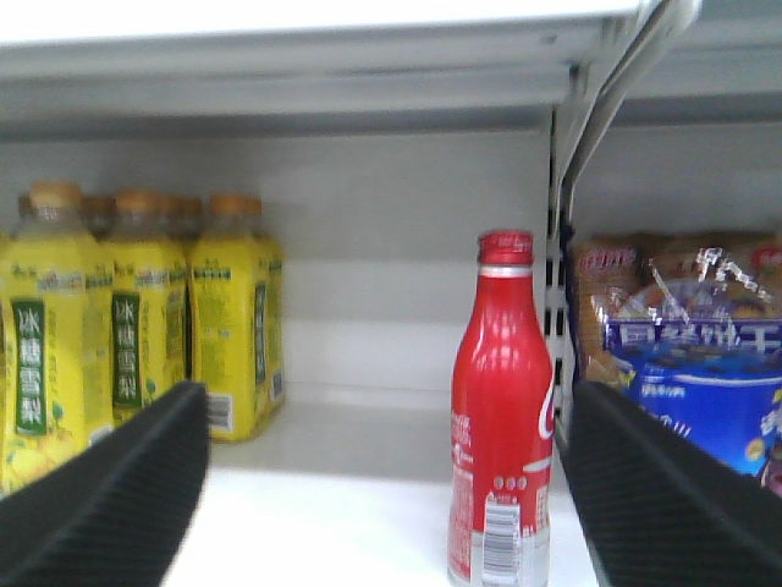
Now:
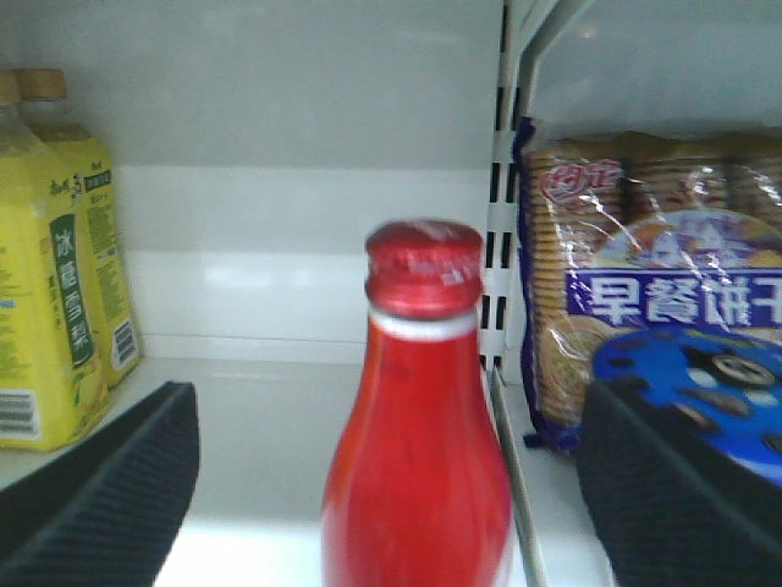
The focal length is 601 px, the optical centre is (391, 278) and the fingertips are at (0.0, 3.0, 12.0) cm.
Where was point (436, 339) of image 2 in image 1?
[511, 276]
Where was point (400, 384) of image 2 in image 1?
[493, 300]
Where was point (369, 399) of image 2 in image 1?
[479, 311]
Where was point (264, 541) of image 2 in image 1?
[391, 488]
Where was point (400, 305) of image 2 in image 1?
[493, 262]
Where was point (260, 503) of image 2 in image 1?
[385, 471]
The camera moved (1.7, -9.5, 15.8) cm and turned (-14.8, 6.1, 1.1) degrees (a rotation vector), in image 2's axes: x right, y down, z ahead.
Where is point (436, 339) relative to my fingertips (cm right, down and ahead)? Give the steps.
Match in image 1: (511, 276)
Lens distortion: small
Corrected for the turn = (511, 276) rotated by (14.8, -6.1, -1.1) degrees = (447, 116)
Disparity in y = 116 - 339 = -223 px
Pixels from centre = 116 - 278 = -162 px
Depth = (focal length * move down - pixels from centre * move ahead) / disparity = (601 * (-9.5) - (-162) * 15.8) / (-223) = (-5709.5 - (-2559.6)) / (-223) = -3149.9 / (-223) = 14.1 cm
Right of the camera = (x - centre x) * depth / focal length = (436 - 391) * 14.1 / 601 = 1.1 cm
Down from the camera = (y - centre y) * depth / focal length = (339 - 278) * 14.1 / 601 = 1.4 cm
Offset = (right, down, depth) - fingertips = (1.1, 1.4, 14.1) - (0.0, 3.0, 12.0) = (1.1, -1.6, 2.1) cm
Between the fingers? no
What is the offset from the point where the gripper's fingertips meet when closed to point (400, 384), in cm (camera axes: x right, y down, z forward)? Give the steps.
Match in image 1: (493, 300)
Lens distortion: small
Corrected for the turn = (493, 300) rotated by (14.8, -6.1, -1.1) degrees = (428, 142)
Disparity in y = 142 - 384 = -242 px
Pixels from centre = 142 - 278 = -136 px
Depth = (focal length * move down - pixels from centre * move ahead) / disparity = (601 * (-9.5) - (-136) * 15.8) / (-242) = (-5709.5 - (-2148.8)) / (-242) = -3560.7 / (-242) = 14.7 cm
Right of the camera = (x - centre x) * depth / focal length = (400 - 391) * 14.7 / 601 = 0.2 cm
Down from the camera = (y - centre y) * depth / focal length = (384 - 278) * 14.7 / 601 = 2.6 cm
Offset = (right, down, depth) - fingertips = (0.2, 2.6, 14.7) - (0.0, 3.0, 12.0) = (0.2, -0.4, 2.7) cm
Between the fingers? no
